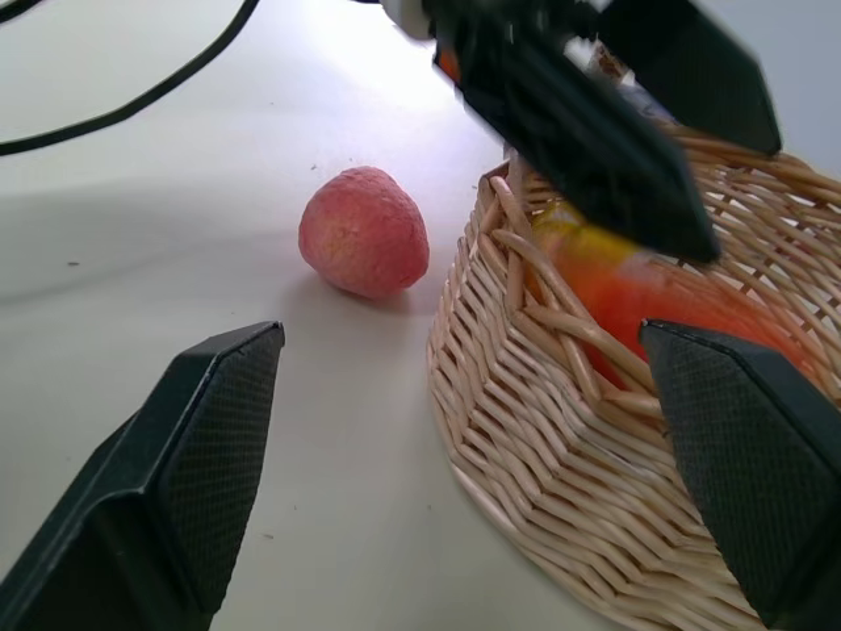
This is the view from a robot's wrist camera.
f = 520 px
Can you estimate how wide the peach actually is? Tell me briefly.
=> A grasp on the peach requires a jaw opening of about 6.1cm.
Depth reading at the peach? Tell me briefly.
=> The camera sees the peach at a depth of 23.6cm.
